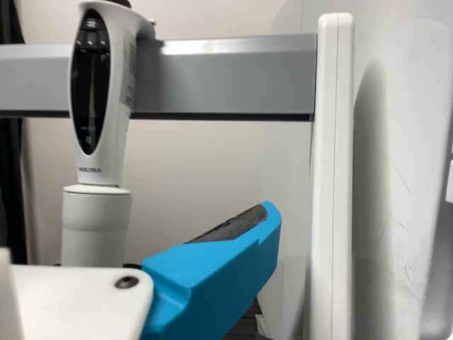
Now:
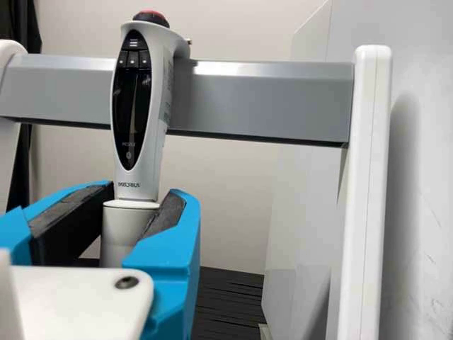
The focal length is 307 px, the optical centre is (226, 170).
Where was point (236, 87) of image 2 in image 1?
[201, 65]
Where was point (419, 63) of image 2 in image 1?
[384, 29]
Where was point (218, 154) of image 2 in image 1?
[211, 148]
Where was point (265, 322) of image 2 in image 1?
[260, 313]
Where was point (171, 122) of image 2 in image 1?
[137, 106]
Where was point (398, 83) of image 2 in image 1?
[366, 53]
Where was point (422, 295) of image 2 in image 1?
[396, 263]
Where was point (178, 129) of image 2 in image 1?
[145, 111]
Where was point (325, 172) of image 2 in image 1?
[306, 153]
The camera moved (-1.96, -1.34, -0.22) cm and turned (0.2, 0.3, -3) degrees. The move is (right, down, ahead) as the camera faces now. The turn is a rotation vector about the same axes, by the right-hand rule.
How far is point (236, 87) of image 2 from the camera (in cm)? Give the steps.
Same point in image 1: (201, 65)
Lens distortion: small
Without the rotation = (201, 65) rotated by (-0.2, -0.3, 3) degrees = (205, 65)
Disparity in x = 205 − 236 = -31 px
Pixels from centre = 205 − 226 = -21 px
Depth = (focal length × move right − pixels from centre × move ahead) ÷ disparity = (307 × (-1.96) − (-21) × (-0.22)) ÷ (-31) = (-601.72 − 4.62) ÷ (-31) = -606.34 ÷ (-31) = 19.6 cm
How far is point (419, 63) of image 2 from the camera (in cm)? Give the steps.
Same point in image 1: (384, 29)
Lens distortion: small
Without the rotation = (384, 29) rotated by (-0.2, -0.3, 3) degrees = (389, 39)
Disparity in x = 389 − 419 = -30 px
Pixels from centre = 389 − 226 = 163 px
Depth = (focal length × move right − pixels from centre × move ahead) ÷ disparity = (307 × (-1.96) − 163 × (-0.22)) ÷ (-30) = (-601.72 − (-35.86)) ÷ (-30) = -565.86 ÷ (-30) = 18.9 cm
